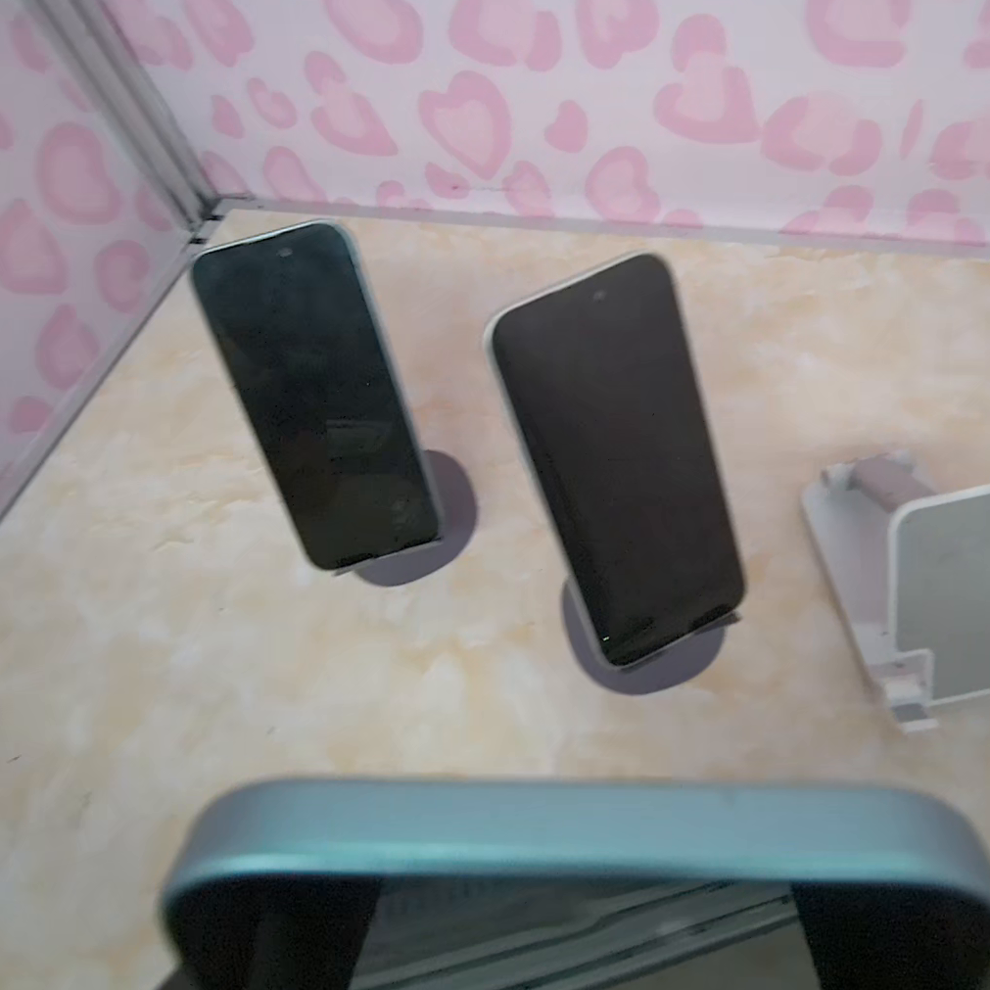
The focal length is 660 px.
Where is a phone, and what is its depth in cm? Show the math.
Pixel: (280, 288)
Edge pixels: (250, 421), (393, 370)
Size in pixels = √((393 − 250)² + (421 − 370)²) = 152 px
Real size ≈ 6.9 cm
Distance from the camera = focal length × real size / size in pixels = 660 × 6.9 / 152 = 30.0 cm
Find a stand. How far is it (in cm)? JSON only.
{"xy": [933, 561], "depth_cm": 25.8}
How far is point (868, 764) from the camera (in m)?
0.29
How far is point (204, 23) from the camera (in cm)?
48.8
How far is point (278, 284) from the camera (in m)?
0.28
